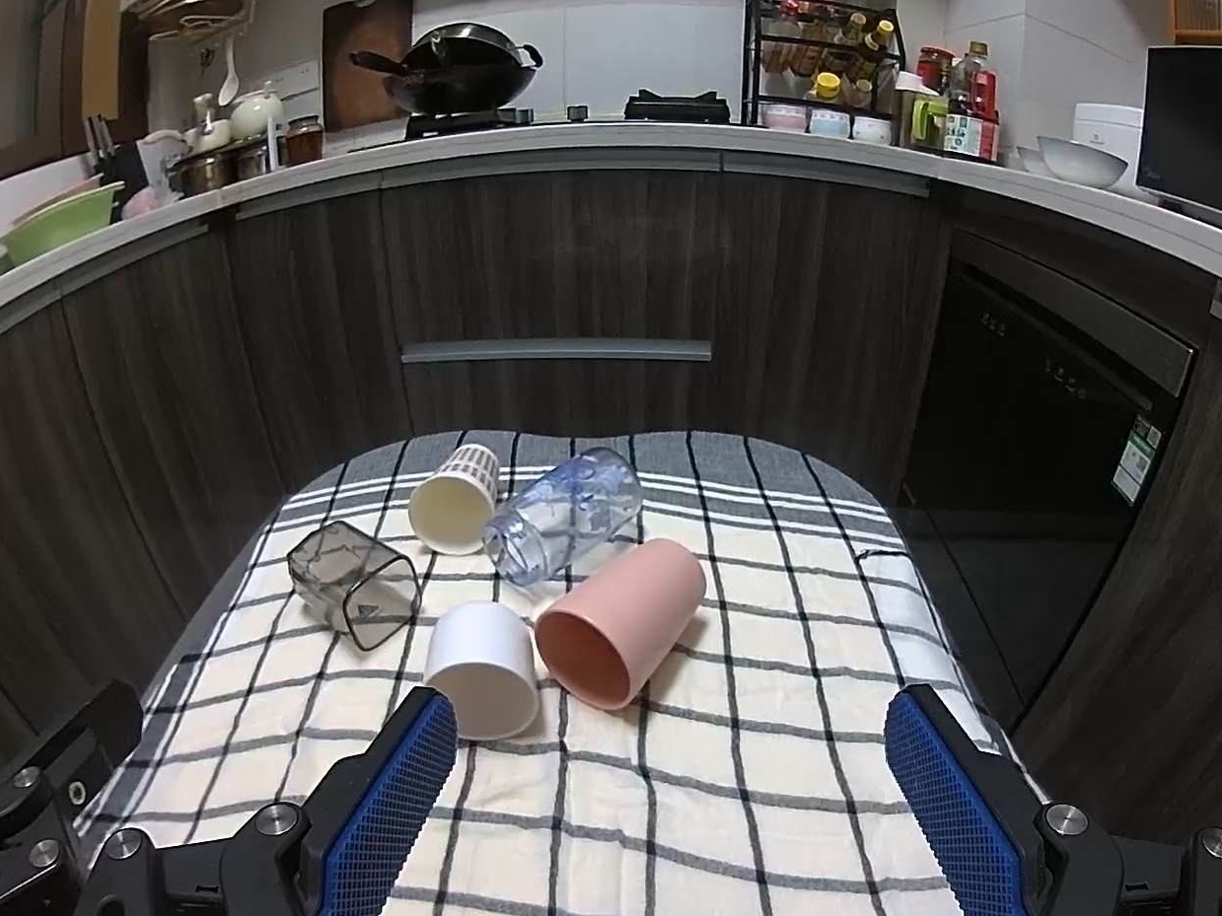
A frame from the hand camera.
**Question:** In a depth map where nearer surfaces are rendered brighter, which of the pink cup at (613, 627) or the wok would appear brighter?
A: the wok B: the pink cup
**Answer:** B

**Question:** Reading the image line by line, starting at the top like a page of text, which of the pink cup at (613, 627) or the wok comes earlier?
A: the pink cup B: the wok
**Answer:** B

